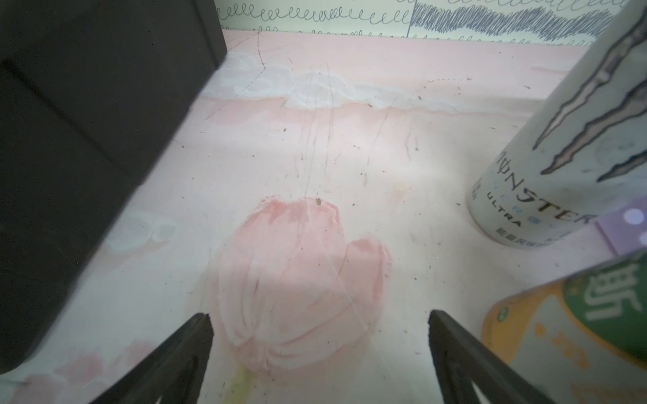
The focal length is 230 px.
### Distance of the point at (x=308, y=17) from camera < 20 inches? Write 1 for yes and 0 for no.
1

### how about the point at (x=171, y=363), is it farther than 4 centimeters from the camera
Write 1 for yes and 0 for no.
1

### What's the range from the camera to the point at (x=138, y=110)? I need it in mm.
174

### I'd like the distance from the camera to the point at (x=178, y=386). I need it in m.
0.080

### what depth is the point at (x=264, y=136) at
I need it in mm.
221

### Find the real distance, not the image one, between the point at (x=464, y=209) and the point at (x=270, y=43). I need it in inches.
12.5

